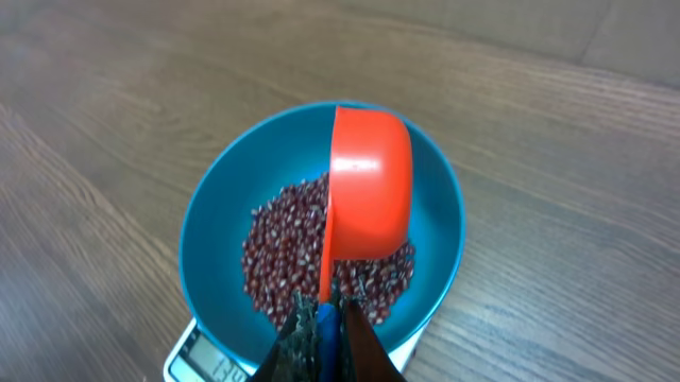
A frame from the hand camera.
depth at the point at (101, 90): 0.487 m
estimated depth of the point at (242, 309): 0.226 m
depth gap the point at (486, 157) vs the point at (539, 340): 0.076 m
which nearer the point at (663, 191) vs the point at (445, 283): the point at (445, 283)
